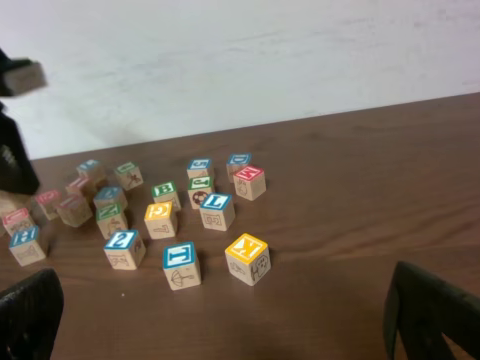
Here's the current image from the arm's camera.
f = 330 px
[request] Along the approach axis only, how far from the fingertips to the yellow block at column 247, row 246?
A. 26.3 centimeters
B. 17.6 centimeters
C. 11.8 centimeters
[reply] B.
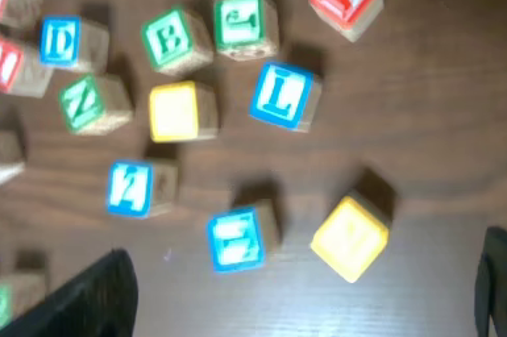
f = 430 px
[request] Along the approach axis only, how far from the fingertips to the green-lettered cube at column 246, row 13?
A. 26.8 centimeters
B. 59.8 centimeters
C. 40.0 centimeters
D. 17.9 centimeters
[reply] D.
